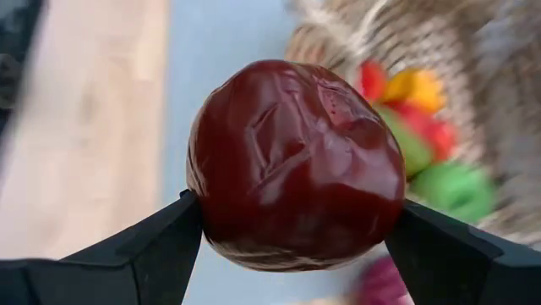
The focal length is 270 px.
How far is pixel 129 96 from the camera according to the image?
1.072 ft

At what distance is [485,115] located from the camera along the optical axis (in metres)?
0.38

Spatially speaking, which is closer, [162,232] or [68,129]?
[162,232]

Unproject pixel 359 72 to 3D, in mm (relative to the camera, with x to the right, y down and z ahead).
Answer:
(122, -110, 369)

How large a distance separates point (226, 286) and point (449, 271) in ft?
0.93

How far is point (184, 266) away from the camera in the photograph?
8.5 cm

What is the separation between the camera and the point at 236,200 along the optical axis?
0.270 feet

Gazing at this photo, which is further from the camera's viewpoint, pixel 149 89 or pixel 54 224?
pixel 149 89

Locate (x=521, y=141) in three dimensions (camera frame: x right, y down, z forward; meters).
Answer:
(0.314, -0.015, 0.337)

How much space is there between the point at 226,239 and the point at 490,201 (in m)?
0.33

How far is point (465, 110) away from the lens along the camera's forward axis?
40.9 cm

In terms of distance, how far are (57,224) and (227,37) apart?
30.7 centimetres

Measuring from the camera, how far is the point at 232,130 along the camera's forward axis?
0.09 m

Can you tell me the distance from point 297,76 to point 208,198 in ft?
0.16

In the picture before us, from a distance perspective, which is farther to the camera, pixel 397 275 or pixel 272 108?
pixel 397 275

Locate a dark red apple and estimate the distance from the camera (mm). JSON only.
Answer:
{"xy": [296, 165], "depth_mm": 77}

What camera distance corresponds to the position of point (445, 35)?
0.38 m

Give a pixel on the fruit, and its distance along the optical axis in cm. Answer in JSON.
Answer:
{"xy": [206, 211], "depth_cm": 9.2}

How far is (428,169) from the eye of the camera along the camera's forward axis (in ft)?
1.01
